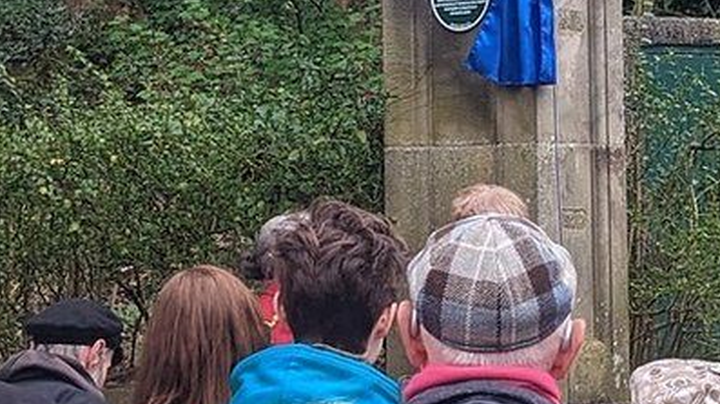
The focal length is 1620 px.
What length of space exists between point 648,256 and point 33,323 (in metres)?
3.62

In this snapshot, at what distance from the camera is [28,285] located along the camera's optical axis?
349 inches

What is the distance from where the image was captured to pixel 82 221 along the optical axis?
8.61m

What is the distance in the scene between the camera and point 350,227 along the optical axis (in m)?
4.00

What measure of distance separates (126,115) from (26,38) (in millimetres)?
6608

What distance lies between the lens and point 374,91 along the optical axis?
855cm

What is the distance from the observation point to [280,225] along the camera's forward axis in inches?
187

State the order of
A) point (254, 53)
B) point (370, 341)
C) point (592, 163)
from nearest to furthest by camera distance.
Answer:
point (370, 341), point (592, 163), point (254, 53)

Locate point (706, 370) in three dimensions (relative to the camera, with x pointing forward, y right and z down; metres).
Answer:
(3.51, 0.75, 0.37)

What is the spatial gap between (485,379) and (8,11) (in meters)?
13.5

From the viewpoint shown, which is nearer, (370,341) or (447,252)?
(447,252)

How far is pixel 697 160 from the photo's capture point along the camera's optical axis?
806cm

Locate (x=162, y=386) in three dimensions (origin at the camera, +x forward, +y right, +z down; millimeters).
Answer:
(4191, -506, 473)

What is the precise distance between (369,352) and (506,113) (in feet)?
11.7

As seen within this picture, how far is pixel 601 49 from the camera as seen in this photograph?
7487 mm

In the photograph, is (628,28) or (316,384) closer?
(316,384)

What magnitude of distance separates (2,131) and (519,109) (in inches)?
129

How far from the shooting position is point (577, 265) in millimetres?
7331

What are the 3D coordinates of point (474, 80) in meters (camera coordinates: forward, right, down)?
(7.44, 0.53, -0.56)

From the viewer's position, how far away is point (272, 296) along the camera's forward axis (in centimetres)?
495

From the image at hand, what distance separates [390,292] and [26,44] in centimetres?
1160

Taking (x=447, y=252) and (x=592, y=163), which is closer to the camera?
(x=447, y=252)

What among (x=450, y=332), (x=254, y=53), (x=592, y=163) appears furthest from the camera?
(x=254, y=53)
